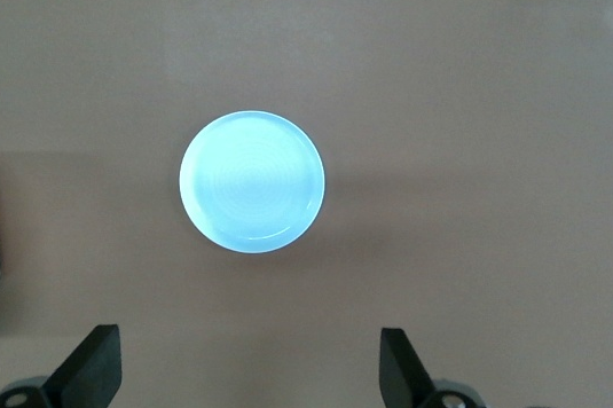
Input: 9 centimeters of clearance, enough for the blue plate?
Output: no
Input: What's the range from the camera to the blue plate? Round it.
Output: 58 centimeters
